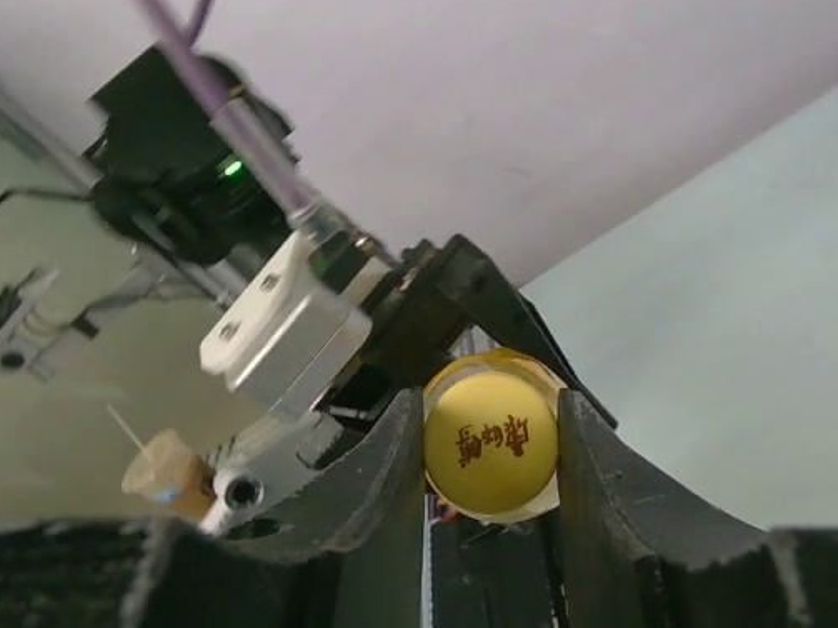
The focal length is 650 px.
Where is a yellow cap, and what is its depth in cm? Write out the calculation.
Pixel: (488, 428)
Edge pixels: (490, 372), (490, 513)
Size in the image = 513 - 372 = 141 px
Actual size ≈ 2.8 cm
Depth = focal length · actual size / size in the image = 650 · 2.8 / 141 = 12.9 cm
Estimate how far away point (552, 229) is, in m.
0.888
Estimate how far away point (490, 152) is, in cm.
82.0
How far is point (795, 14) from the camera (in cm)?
75.9
